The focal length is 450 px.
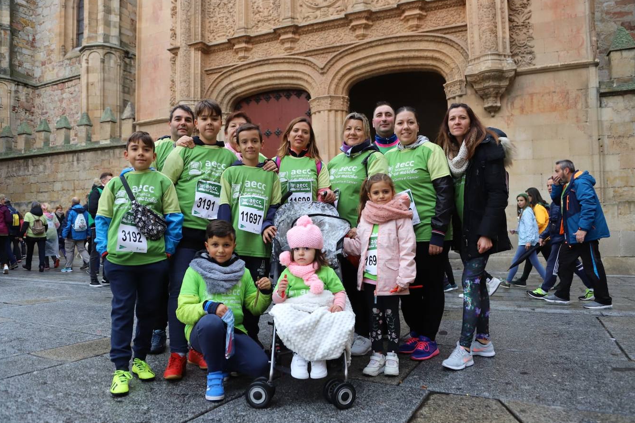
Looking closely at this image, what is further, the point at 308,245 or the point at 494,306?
the point at 494,306

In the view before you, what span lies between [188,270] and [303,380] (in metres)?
1.02

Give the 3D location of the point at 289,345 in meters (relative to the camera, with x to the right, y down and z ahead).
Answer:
(-0.16, 0.75, 2.50)

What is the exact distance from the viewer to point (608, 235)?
18.6 feet

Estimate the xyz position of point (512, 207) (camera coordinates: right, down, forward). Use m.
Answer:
(4.00, -0.08, 9.24)

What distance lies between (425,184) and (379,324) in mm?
1109

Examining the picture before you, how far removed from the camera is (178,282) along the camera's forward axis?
324cm

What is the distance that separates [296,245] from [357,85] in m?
12.6

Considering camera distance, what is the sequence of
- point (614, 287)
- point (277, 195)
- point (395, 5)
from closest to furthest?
point (277, 195), point (614, 287), point (395, 5)

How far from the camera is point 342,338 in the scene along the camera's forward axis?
8.19 ft

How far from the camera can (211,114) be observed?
3468 millimetres

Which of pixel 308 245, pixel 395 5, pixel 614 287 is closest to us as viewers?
pixel 308 245

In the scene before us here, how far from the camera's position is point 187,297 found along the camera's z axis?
2.78 m

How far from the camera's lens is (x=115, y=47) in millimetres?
20061

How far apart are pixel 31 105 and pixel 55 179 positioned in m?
11.4

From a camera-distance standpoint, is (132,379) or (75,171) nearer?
(132,379)

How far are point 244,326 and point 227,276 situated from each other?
0.47 meters

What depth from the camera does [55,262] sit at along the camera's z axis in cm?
1190

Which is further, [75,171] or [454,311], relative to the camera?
[75,171]

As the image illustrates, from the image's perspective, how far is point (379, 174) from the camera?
3.17 metres

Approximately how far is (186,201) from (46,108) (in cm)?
2475

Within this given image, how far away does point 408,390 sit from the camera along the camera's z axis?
2.62 meters

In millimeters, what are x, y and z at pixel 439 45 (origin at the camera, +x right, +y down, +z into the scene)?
(2686, -3646, 9947)
